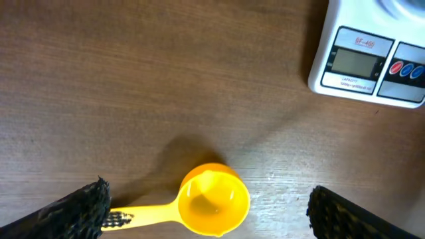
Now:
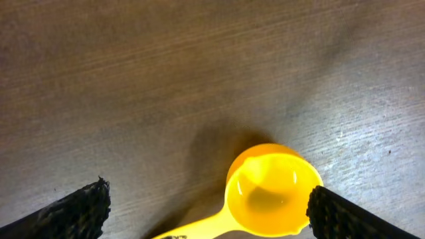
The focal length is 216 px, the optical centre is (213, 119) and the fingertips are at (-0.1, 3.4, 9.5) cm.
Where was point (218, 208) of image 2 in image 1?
[166, 201]
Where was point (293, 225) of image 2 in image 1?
[218, 229]
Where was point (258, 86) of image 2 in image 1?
[231, 121]
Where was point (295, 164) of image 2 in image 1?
[236, 186]
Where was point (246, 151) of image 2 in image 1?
[206, 164]
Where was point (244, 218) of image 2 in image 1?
[184, 214]
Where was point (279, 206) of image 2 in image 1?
[213, 213]
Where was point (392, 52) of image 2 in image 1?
[321, 132]
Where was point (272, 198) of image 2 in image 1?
[210, 206]
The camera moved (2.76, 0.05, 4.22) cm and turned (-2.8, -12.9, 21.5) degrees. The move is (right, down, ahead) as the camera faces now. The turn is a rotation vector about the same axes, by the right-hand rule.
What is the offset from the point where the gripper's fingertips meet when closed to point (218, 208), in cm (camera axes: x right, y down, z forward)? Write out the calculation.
In image 1: (166, 201)
Lens distortion: small
With the camera's turn undone = (166, 201) rotated by (2.8, 12.9, -21.5) degrees = (245, 191)
Shift in x = 245 − 218 = 27 px
Pixels from centre = 245 − 213 = 32 px
Depth = (focal length × move right − pixels from centre × move ahead) / shift = (216 × 2.76 − 32 × 4.22) / 27 = (596.16 − 135.04) / 27 = 461.12 / 27 = 17.1 cm
Right of the camera = (x − centre x) × depth / focal length = (218 − 213) × 17.1 / 216 = 0.4 cm
Down from the camera = (y − centre y) × depth / focal length = (208 − 119) × 17.1 / 216 = 7.0 cm
From the fingertips = (right, down, depth) − fingertips = (0.4, 7.0, 17.1) − (-0.1, 3.4, 9.5) = (0.5, 3.6, 7.6) cm
Is that point where the fingertips would close? no
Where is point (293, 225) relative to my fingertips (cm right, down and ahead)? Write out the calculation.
In image 1: (218, 229)
Lens distortion: small
With the camera's turn undone = (218, 229) rotated by (2.8, 12.9, -21.5) degrees = (306, 203)
Shift in y = 203 − 225 = -22 px
Pixels from centre = 203 − 119 = 84 px
Depth = (focal length × move down − pixels from centre × move ahead) / shift = (216 × 0.05 − 84 × 4.22) / (-22) = (10.8 − 354.48) / (-22) = -343.68 / (-22) = 15.6 cm
Right of the camera = (x − centre x) × depth / focal length = (293 − 213) × 15.6 / 216 = 5.8 cm
Down from the camera = (y − centre y) × depth / focal length = (225 − 119) × 15.6 / 216 = 7.7 cm
From the fingertips = (right, down, depth) − fingertips = (5.8, 7.7, 15.6) − (-0.1, 3.4, 9.5) = (5.9, 4.3, 6.1) cm
Is that point where the fingertips would close? no
